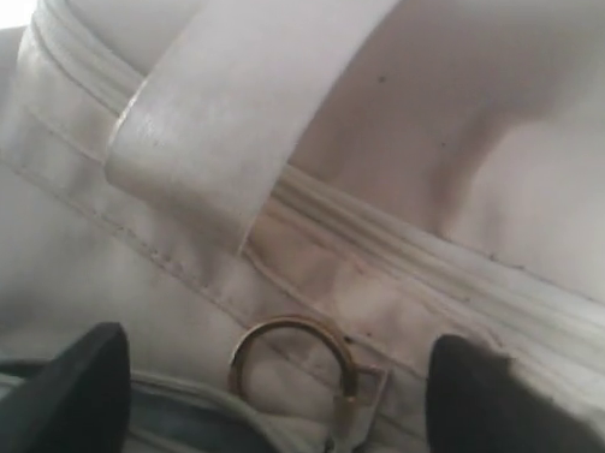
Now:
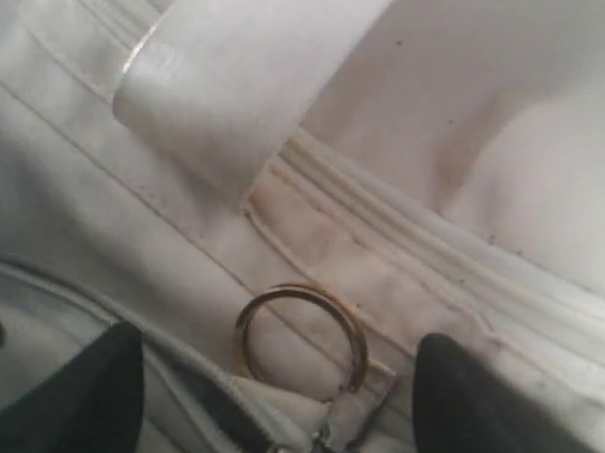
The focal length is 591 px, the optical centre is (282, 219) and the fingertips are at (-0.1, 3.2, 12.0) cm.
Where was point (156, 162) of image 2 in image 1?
[156, 219]
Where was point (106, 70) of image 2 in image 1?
[99, 136]
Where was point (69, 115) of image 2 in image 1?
[69, 184]
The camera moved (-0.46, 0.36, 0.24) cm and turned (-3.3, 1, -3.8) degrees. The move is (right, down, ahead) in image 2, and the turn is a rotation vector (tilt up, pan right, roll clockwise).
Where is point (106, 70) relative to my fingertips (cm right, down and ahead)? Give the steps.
In image 1: (99, 136)
Lens distortion: small
Corrected for the turn = (99, 136) rotated by (3.3, -1, 3.8) degrees = (93, 88)
Disparity in y = 88 - 70 = 18 px
Pixels from centre = 88 - 219 = -131 px
Depth = (focal length · move down - pixels from centre · move ahead) / disparity = (591 · 0.36 - (-131) · 0.24) / 18 = (212.76 - (-31.44)) / 18 = 244.2 / 18 = 13.6 cm
Right of the camera = (x - centre x) · depth / focal length = (106 - 282) · 13.6 / 591 = -4.1 cm
Down from the camera = (y - centre y) · depth / focal length = (70 - 219) · 13.6 / 591 = -3.4 cm
From the fingertips = (right, down, depth) - fingertips = (-4.1, -3.4, 13.6) - (-0.1, 3.2, 12.0) = (-4.0, -6.6, 1.6) cm
Between the fingers? no
